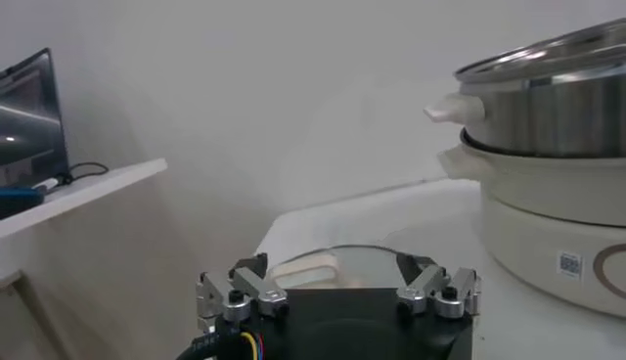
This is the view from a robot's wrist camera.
Is the point at <375, 160> more than 40 in from where the picture was taken? Yes or no?
=> No.
Measure the straight-line distance from the point at <547, 279> to the point at <159, 145>. (Unit: inches)
=> 30.0
Check whether the distance from the camera to the point at <221, 120> is below 10 in. Yes or no?
=> No.
Find out if the point at <531, 126> is farther than 5 in from the camera
Yes or no?
=> Yes.
Which is farther from the spot the photo was taken from, the point at <383, 112> or the point at <159, 145>?
=> point at <159, 145>
Can you tell how far the point at <547, 279> is from the camera? (Unit: inches)
=> 10.8
